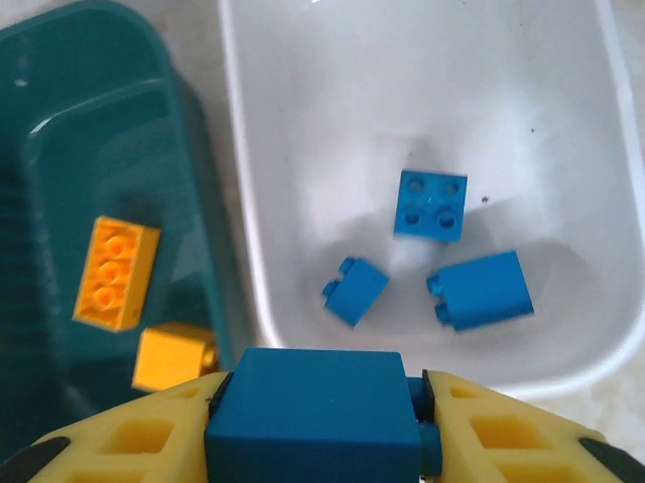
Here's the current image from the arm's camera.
The estimated distance from the blue brick at pixel x=313, y=408 to the teal bowl at pixel x=92, y=132 is 274 mm.
Between the spot at x=68, y=119 and the white bowl at pixel x=403, y=91, the one more in the foreground is the white bowl at pixel x=403, y=91.
The teal bowl at pixel x=92, y=132 lies at roughly 272 mm from the camera.
Of the pair the blue brick at pixel x=313, y=408 and the spot at x=480, y=234, the one farther out is the spot at x=480, y=234.
From where the picture was taken, the spot at x=605, y=353 is about 155 mm away.
The camera sees the spot at x=297, y=396 at a depth of 79 mm.
